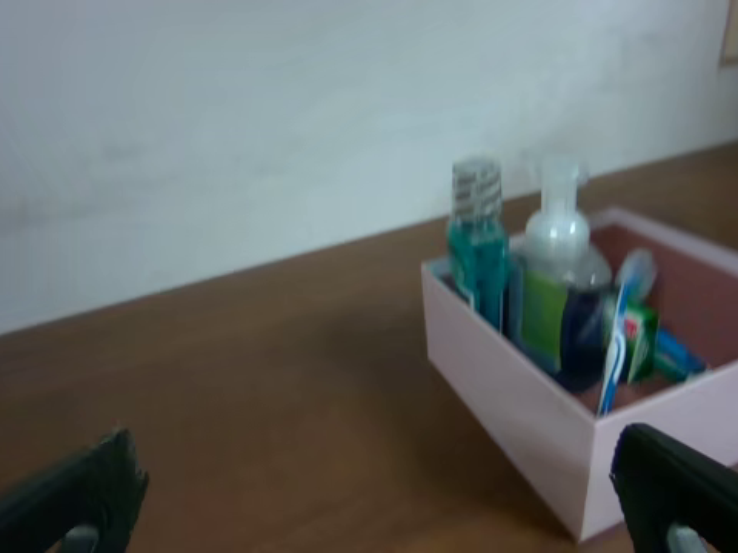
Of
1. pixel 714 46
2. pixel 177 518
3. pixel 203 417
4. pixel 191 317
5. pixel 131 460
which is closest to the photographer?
pixel 131 460

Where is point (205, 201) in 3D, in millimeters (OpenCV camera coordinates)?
(-191, -87, 588)

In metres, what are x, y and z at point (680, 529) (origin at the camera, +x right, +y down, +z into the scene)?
(0.050, 0.040, 0.078)

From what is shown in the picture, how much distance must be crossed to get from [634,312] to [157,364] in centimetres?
41.5

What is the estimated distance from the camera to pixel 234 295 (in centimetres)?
57.8

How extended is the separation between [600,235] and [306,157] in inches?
13.64

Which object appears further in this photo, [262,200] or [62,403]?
[262,200]

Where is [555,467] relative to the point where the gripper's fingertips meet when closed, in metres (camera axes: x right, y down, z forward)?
(0.102, 0.072, 0.177)

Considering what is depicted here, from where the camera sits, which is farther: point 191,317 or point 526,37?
point 526,37

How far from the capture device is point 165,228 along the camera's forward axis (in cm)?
58.5

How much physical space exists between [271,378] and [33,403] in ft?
0.71

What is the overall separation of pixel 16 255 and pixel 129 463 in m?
0.56

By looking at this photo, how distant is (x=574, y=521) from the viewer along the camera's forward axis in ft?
0.89

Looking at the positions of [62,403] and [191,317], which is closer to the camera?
[62,403]

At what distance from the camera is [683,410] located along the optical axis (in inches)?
9.70

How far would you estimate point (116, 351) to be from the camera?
0.51 metres

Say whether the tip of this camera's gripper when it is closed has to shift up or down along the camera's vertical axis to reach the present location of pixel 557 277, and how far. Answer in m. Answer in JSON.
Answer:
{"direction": "up", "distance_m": 0.033}

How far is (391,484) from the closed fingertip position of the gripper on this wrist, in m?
0.25

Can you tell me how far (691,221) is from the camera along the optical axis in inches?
23.21

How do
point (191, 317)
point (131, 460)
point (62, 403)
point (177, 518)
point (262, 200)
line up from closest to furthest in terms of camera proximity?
point (131, 460)
point (177, 518)
point (62, 403)
point (191, 317)
point (262, 200)

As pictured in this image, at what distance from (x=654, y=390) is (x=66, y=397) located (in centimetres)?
49.2

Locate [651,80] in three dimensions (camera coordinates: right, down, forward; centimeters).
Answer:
(42.4, -29.5, 73.2)

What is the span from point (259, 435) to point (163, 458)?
70 millimetres

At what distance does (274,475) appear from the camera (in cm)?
34.3

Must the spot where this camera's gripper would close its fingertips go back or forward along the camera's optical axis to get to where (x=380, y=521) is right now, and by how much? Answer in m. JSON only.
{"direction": "forward", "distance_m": 0.206}

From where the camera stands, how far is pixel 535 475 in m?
0.30

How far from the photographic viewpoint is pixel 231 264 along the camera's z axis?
629 mm
